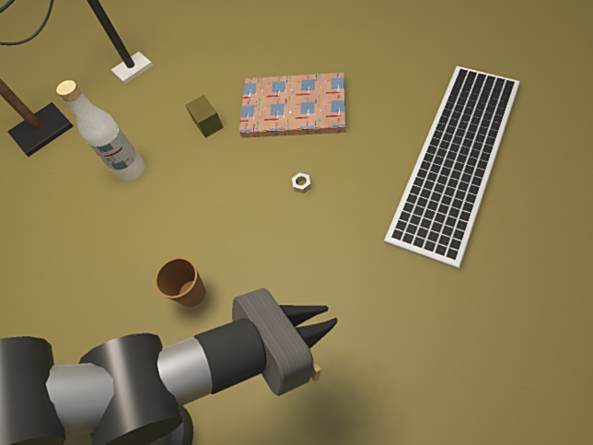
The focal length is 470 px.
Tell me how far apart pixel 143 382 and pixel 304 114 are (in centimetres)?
63.7

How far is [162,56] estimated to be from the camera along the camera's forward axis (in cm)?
109.6

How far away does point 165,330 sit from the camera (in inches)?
31.10

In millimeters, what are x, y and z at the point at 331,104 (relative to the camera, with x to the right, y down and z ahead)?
(71, -240, 940)

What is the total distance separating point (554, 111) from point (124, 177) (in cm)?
85.1

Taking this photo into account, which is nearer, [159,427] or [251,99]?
[159,427]

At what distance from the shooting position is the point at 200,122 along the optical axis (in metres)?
0.924

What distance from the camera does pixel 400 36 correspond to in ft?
3.380

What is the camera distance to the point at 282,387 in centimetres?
48.8

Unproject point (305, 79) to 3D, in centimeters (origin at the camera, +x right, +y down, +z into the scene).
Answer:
(1.9, -30.3, 98.0)

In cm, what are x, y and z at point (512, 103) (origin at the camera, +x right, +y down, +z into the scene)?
(42.5, -23.4, 89.0)

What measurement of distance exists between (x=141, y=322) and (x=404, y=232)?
1.532 ft

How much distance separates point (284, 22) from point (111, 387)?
3.029 feet

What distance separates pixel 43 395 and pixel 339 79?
2.558ft

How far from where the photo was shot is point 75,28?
1184 mm

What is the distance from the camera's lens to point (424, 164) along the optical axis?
849 mm

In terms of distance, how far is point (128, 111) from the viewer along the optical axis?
3.375 ft

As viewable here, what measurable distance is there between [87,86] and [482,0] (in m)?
0.935

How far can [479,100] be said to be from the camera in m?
0.899
